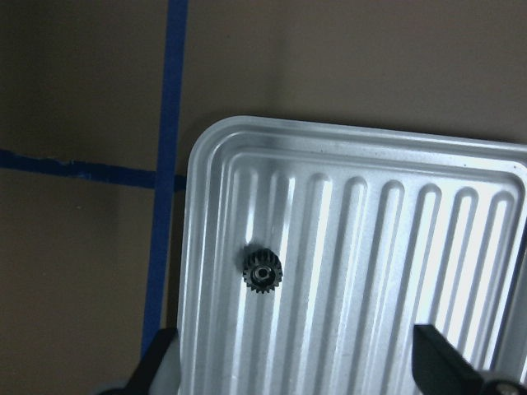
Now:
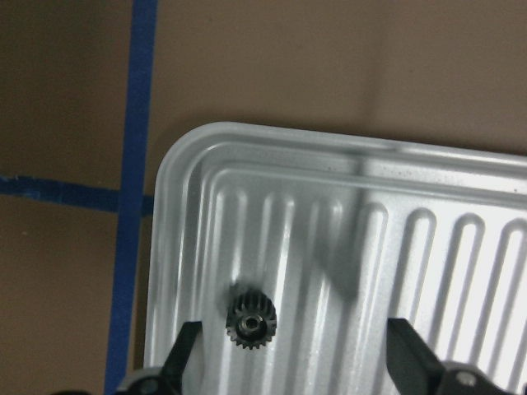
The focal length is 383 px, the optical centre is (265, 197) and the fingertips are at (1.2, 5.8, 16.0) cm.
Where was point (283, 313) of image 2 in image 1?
[286, 267]
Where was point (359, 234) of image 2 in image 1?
[345, 202]
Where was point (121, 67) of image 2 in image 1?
[157, 73]
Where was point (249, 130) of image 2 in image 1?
[260, 121]
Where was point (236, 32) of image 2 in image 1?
[248, 46]
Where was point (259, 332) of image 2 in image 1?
[269, 279]
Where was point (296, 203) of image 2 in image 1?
[297, 178]
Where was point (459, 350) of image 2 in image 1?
[424, 293]
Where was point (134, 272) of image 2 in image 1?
[167, 237]
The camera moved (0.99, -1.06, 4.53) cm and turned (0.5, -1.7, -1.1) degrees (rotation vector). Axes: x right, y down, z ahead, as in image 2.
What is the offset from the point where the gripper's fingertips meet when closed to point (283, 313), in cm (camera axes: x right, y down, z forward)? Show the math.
Match in image 1: (286, 267)
Lens distortion: small
With the camera's turn undone = (286, 267) rotated by (-0.5, 1.7, 1.1) degrees = (296, 271)
Disparity in y = 271 - 313 = -42 px
Pixels from centre = 271 - 197 = 74 px
Depth = (focal length * move down - pixels from centre * move ahead) / disparity = (383 * (-1.06) - 74 * 4.53) / (-42) = (-405.98 - 335.22) / (-42) = -741.2 / (-42) = 17.6 cm
Right of the camera = (x - centre x) * depth / focal length = (283 - 265) * 17.6 / 383 = 0.8 cm
Down from the camera = (y - centre y) * depth / focal length = (313 - 197) * 17.6 / 383 = 5.3 cm
Offset = (right, down, depth) - fingertips = (0.8, 5.3, 17.6) - (1.2, 5.8, 16.0) = (-0.4, -0.5, 1.6) cm
Would closing now pinch that exact spot? no
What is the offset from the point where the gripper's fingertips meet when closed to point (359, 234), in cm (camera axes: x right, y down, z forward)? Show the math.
Match in image 1: (345, 202)
Lens distortion: small
With the camera's turn undone = (345, 202) rotated by (-0.5, 1.7, 1.1) degrees = (357, 207)
Disparity in y = 207 - 234 = -27 px
Pixels from centre = 207 - 197 = 10 px
Depth = (focal length * move down - pixels from centre * move ahead) / disparity = (383 * (-1.06) - 10 * 4.53) / (-27) = (-405.98 - 45.3) / (-27) = -451.28 / (-27) = 16.7 cm
Right of the camera = (x - centre x) * depth / focal length = (359 - 265) * 16.7 / 383 = 4.1 cm
Down from the camera = (y - centre y) * depth / focal length = (234 - 197) * 16.7 / 383 = 1.6 cm
Offset = (right, down, depth) - fingertips = (4.1, 1.6, 16.7) - (1.2, 5.8, 16.0) = (2.9, -4.2, 0.7) cm
Would closing now pinch that exact spot? no
